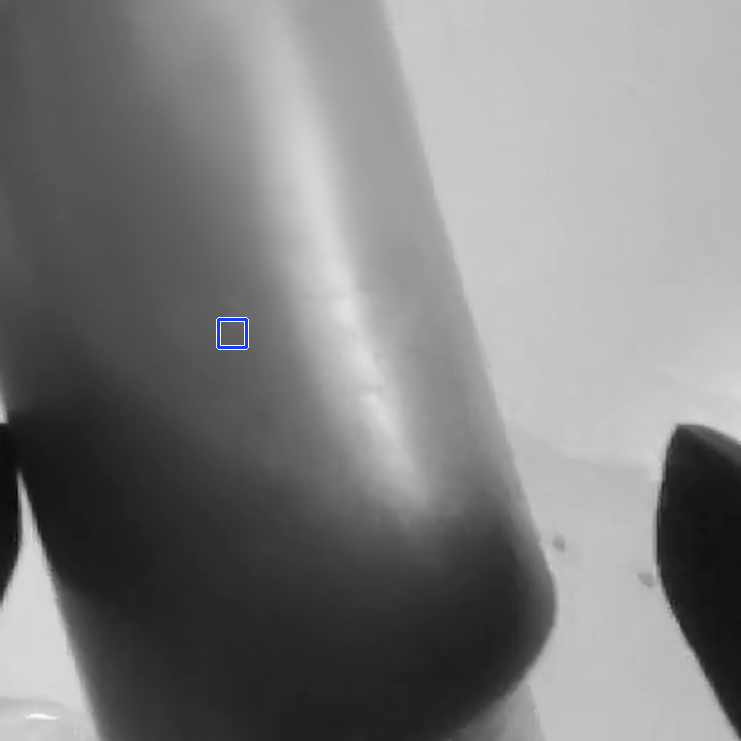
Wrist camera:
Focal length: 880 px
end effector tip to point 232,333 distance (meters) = 0.049
